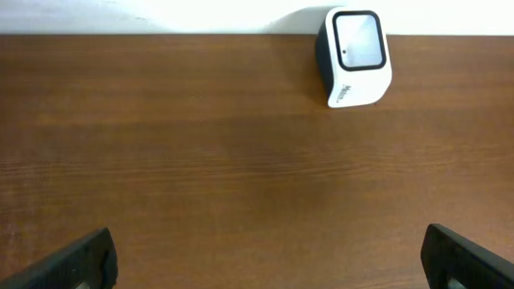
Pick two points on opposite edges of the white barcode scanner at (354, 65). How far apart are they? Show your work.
True size ≈ 14.6 cm
Endpoints: (343, 7), (362, 105)
Size in pixels = √((362 − 343)² + (105 − 7)²) = 100 px
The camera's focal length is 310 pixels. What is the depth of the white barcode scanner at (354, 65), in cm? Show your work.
Depth = focal length × true size ÷ size in pixels = 310 × 14.6 ÷ 100 = 45.3 cm
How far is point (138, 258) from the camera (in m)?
0.357
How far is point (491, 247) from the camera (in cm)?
43.3
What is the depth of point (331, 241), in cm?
40.0
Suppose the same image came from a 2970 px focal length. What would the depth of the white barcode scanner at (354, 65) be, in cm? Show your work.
Depth = focal length × true size ÷ size in pixels = 2970 × 14.6 ÷ 100 = 433.6 cm
